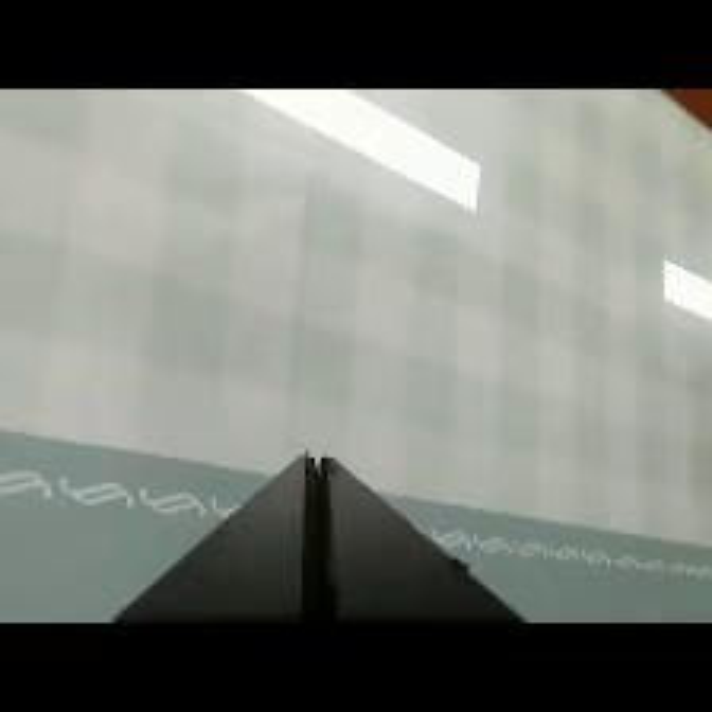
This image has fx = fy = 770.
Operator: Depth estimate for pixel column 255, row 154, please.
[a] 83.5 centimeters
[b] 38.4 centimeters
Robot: b
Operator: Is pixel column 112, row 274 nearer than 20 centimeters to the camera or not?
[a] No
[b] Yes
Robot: a
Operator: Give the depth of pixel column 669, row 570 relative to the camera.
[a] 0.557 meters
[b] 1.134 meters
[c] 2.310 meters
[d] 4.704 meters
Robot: a
